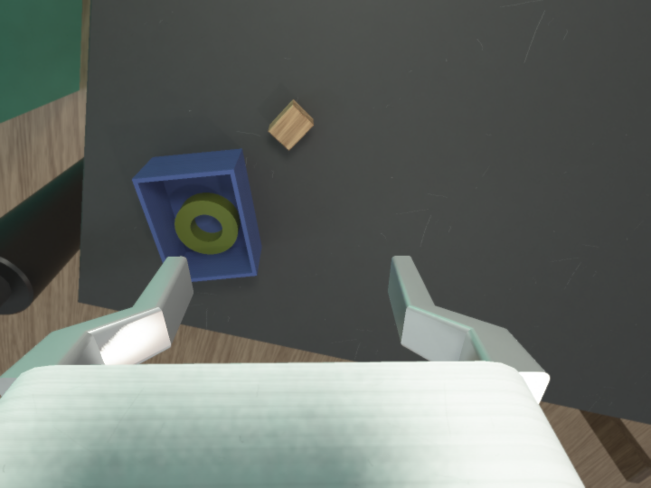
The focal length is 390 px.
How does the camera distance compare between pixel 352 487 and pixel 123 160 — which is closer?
pixel 352 487

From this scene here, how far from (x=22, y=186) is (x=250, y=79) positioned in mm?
1170

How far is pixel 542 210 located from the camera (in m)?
0.432

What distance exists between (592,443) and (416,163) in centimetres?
238.5

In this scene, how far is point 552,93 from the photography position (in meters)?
0.366

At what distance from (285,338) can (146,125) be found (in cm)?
30.2

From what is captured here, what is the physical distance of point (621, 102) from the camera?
37.4 centimetres

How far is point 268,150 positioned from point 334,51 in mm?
107

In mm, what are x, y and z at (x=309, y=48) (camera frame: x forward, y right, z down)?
(337, -14, -167)

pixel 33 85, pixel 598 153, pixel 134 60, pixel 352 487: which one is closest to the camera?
pixel 352 487

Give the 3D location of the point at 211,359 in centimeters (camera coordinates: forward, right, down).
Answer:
(159.2, -46.2, 46.6)

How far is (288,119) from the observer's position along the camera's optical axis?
345 millimetres

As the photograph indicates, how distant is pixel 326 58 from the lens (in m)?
0.342

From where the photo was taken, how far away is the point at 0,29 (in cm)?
69.8

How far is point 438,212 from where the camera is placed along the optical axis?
42.8 centimetres

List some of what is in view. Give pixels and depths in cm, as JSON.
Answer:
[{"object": "block", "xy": [290, 125], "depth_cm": 34.7}, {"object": "bin", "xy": [177, 192], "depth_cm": 39.8}]

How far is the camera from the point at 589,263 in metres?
0.475

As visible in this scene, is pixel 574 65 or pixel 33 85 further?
pixel 33 85
